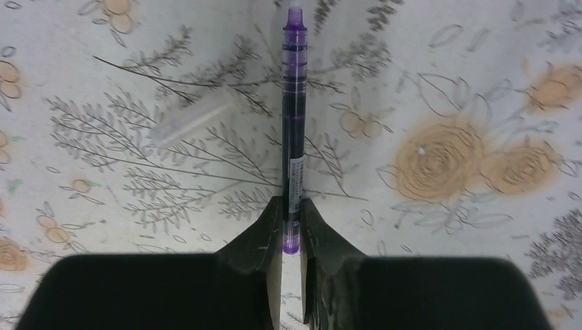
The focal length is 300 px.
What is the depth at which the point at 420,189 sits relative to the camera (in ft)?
0.488

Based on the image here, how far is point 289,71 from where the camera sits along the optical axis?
4.58 inches

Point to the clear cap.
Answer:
(196, 119)

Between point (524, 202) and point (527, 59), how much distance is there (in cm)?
7.3

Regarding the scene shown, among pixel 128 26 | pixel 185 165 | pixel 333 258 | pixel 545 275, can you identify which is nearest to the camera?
pixel 333 258

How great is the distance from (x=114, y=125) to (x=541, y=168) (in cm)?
20.4

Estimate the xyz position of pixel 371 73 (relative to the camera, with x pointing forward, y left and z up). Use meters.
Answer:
(0.124, -0.032, 0.039)

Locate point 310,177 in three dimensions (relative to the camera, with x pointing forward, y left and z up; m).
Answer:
(0.147, -0.008, -0.004)

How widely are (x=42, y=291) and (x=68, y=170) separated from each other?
5.75 inches

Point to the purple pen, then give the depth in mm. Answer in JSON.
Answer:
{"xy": [295, 124], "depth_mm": 125}

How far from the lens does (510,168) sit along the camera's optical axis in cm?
14.2

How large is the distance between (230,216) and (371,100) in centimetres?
9.3

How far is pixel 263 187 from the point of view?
0.493 ft

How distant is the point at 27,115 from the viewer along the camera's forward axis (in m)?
0.136

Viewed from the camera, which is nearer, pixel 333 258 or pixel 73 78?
pixel 333 258

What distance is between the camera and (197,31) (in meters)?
0.117

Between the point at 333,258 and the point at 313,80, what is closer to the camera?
the point at 333,258

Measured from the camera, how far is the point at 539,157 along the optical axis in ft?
0.456

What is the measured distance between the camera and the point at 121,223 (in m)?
0.164
